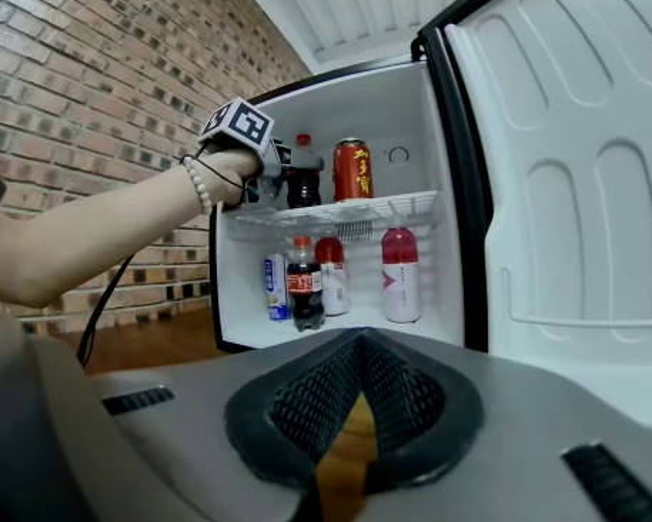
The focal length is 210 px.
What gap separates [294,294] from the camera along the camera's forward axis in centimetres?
37.2

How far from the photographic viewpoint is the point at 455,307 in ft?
0.781

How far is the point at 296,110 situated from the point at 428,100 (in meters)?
0.238

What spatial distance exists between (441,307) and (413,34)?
88.78 inches

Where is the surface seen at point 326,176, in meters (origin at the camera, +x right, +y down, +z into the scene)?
(-0.004, -0.207, 0.504)

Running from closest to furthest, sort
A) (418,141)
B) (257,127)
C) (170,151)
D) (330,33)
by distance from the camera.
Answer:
1. (257,127)
2. (418,141)
3. (170,151)
4. (330,33)

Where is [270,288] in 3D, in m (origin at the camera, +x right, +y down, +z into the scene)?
(-0.110, 0.056, 0.434)

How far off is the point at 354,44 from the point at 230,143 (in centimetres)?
211.5

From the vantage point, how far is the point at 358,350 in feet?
0.355

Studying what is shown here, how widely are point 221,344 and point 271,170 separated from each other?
0.313 meters

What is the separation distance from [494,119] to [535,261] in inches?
5.28

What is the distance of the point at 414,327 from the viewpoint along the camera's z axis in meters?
0.334

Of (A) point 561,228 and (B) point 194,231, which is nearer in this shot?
(A) point 561,228

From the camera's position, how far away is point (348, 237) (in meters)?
0.484

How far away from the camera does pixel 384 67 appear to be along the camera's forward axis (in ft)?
0.782

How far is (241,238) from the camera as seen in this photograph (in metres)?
0.414

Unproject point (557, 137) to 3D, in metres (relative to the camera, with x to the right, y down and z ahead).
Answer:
(0.183, -0.094, 0.094)

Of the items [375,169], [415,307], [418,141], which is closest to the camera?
[415,307]

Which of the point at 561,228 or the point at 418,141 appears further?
the point at 418,141

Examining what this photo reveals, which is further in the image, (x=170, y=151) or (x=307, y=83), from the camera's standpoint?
(x=170, y=151)

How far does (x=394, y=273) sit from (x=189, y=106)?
3.001ft

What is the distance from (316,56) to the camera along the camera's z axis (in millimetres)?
1440

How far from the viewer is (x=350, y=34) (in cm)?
126.6
